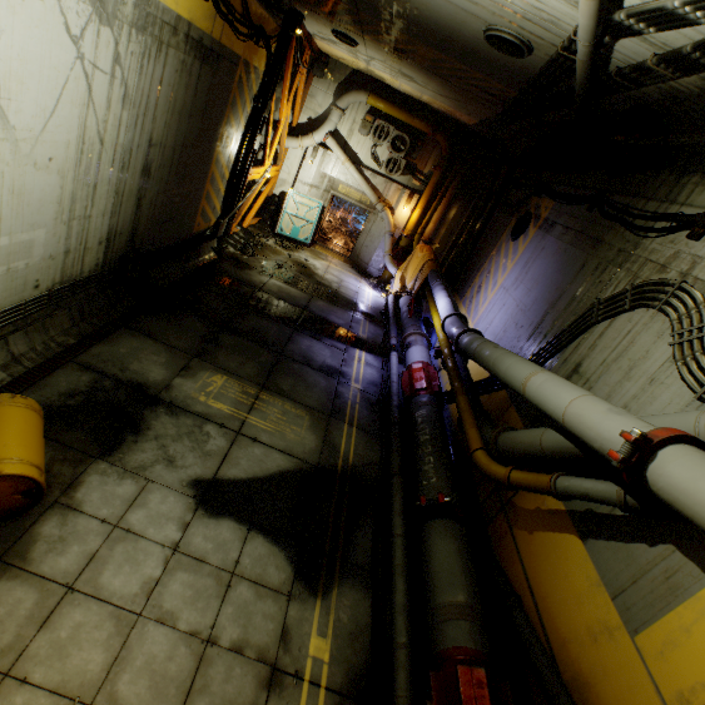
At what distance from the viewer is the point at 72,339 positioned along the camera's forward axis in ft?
22.3

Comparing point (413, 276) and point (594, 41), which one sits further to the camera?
point (413, 276)

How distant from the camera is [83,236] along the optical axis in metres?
6.35

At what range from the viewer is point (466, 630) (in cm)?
484

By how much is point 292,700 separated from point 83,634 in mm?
2149

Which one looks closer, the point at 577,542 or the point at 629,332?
the point at 577,542

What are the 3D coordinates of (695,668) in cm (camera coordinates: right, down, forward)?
(288, 264, 362)

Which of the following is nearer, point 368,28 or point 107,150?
point 107,150

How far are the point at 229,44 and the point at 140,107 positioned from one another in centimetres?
321

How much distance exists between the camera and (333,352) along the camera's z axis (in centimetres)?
1072

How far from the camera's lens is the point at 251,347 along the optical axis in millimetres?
9152

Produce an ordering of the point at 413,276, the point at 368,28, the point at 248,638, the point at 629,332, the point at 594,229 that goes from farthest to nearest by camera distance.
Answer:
1. the point at 413,276
2. the point at 368,28
3. the point at 594,229
4. the point at 629,332
5. the point at 248,638

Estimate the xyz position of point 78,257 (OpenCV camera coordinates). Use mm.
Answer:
(-4607, -1614, 6471)

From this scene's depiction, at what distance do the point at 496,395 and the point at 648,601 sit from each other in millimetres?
4660

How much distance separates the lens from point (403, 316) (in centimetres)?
1421

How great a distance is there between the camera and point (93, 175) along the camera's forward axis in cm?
592

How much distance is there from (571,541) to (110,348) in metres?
7.76

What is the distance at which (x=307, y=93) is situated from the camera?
15830 mm

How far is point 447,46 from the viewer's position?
7.93 m

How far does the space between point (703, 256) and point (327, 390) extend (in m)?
6.66

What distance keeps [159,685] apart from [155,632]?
44 cm

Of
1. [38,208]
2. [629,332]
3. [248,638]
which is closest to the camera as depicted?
[248,638]

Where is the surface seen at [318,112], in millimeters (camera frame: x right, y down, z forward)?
(-1415, -10054, 16203)
